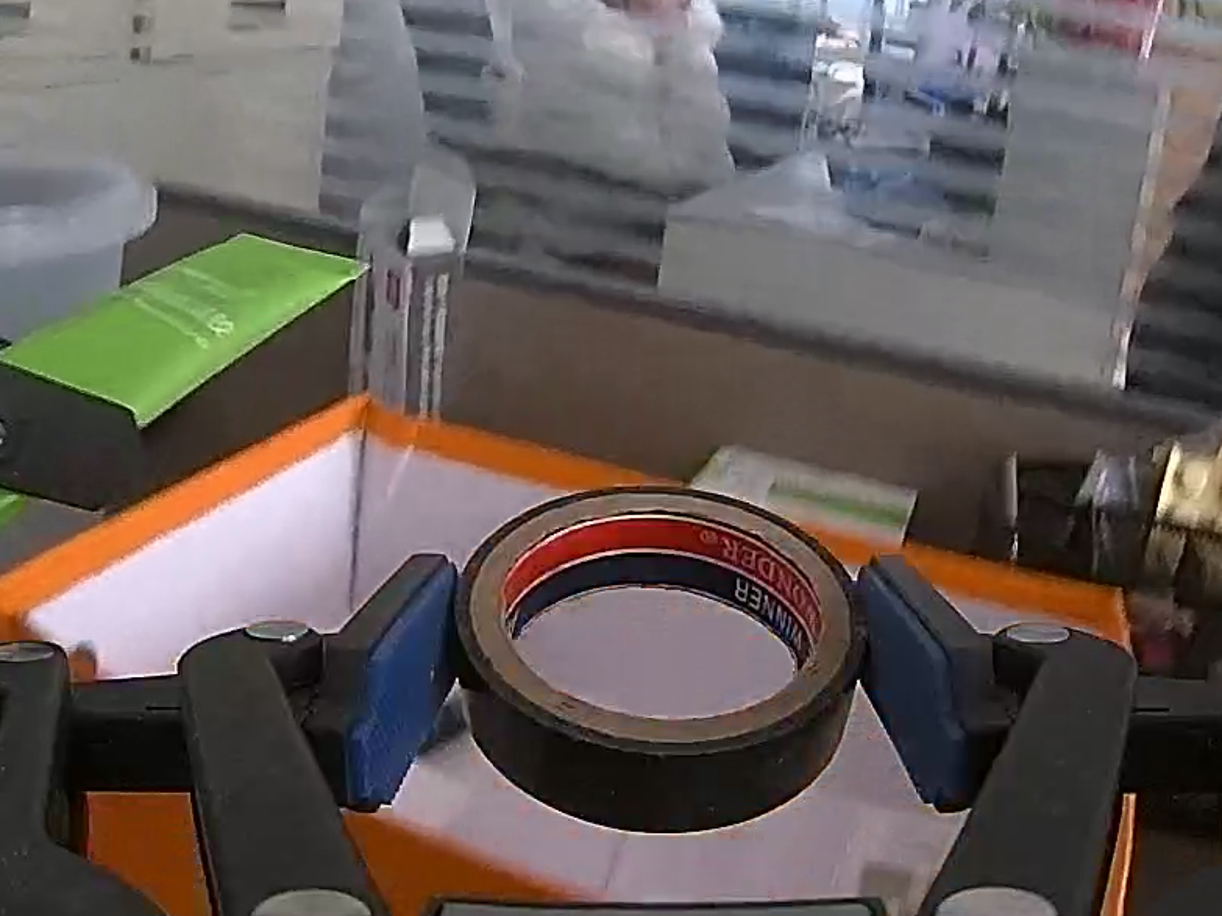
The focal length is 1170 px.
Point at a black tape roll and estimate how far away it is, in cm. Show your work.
Pixel: (659, 726)
Edge pixels: (462, 660), (860, 660)
Span in pixels = 860 - 462 = 398 px
Real span ~ 4.4 cm
Depth = focal length * real span / span in pixels = 1170 * 4.4 / 398 = 12.9 cm
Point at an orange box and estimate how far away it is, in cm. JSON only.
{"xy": [147, 578], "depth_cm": 32.8}
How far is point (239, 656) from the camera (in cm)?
9.1
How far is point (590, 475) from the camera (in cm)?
40.4
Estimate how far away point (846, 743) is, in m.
0.390
